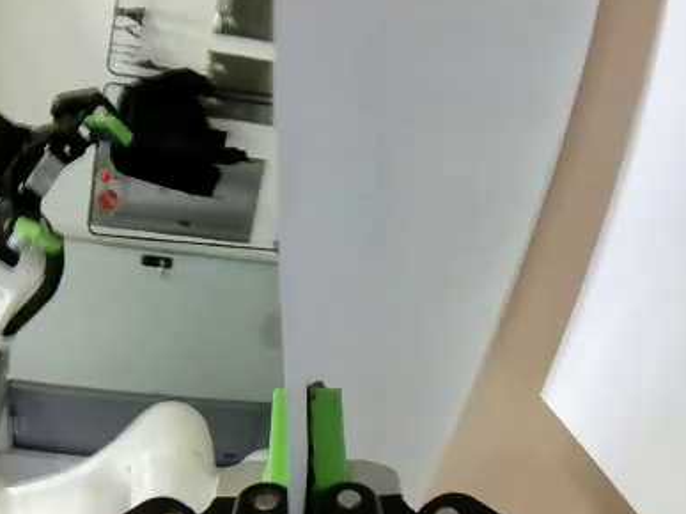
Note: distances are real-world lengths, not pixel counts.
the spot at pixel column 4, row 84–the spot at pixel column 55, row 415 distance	8.8 ft.
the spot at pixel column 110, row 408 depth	15.9 ft.
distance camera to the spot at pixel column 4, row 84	12.1 ft.
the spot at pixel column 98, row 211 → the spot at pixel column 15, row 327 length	12.6 ft.
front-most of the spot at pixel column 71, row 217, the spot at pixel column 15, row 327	The spot at pixel column 15, row 327.
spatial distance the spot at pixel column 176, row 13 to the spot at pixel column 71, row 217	5.3 ft.
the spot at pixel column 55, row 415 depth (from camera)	15.7 ft.
